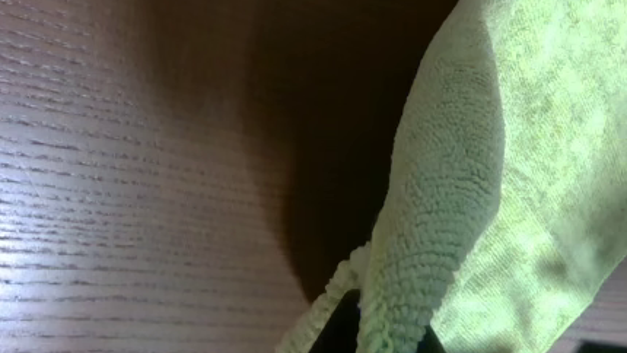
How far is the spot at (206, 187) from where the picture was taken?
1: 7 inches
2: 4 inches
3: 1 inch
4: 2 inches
1
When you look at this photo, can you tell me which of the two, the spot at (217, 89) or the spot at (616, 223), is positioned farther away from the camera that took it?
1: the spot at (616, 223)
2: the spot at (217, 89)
1
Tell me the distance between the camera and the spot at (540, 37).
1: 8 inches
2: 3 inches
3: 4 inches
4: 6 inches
1
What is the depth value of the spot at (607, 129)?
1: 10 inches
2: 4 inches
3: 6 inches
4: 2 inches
1
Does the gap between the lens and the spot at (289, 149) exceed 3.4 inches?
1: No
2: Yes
2
